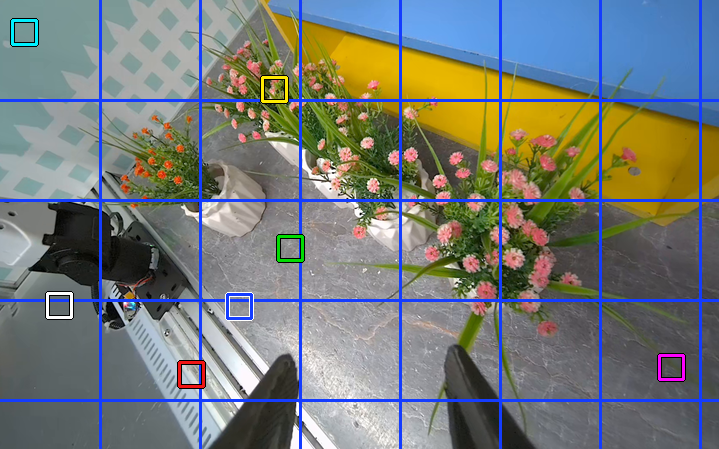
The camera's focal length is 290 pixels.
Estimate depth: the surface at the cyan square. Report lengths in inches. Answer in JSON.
{"answer_in": 18.7}

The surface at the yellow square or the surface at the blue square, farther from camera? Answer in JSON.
{"answer": "surface at the blue square"}

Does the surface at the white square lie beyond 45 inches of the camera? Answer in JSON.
{"answer": false}

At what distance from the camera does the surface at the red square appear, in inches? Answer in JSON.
{"answer_in": 15.9}

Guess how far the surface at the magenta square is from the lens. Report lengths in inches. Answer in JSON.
{"answer_in": 9.6}

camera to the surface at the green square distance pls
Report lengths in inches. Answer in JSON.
{"answer_in": 16.4}

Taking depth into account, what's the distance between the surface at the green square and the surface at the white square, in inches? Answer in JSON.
{"answer_in": 19.7}

